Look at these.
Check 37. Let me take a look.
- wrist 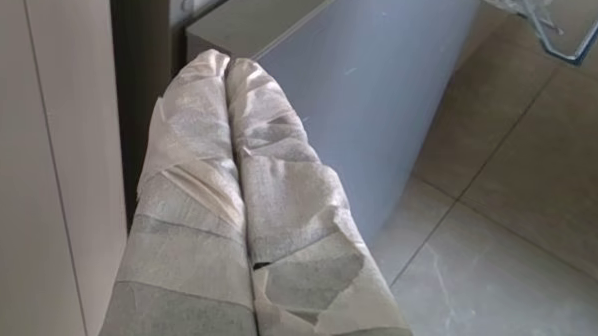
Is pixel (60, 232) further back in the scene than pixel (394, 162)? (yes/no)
no
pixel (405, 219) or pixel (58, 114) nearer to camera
pixel (58, 114)
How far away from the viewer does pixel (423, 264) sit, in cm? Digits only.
132.5
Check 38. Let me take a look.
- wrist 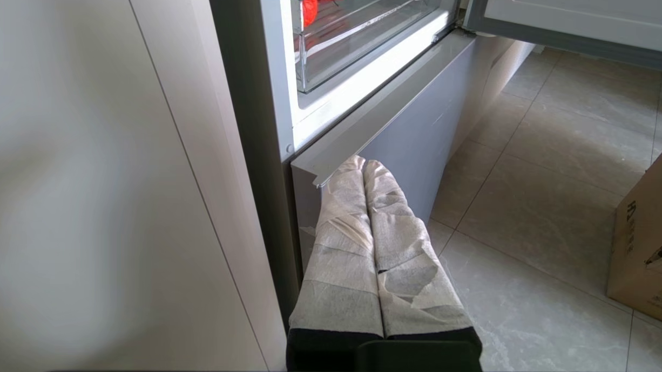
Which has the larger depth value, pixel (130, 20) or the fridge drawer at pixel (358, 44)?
fridge drawer at pixel (358, 44)
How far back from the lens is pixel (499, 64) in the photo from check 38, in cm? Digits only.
151.3
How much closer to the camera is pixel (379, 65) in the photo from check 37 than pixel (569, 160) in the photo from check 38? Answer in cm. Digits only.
93.0
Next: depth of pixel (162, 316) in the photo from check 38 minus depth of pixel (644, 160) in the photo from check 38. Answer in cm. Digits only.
-125.2
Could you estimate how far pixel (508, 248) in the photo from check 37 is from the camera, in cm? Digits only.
138.3
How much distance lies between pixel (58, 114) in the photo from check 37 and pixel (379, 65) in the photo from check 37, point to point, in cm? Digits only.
38.1
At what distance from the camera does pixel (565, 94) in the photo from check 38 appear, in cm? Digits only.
202.0
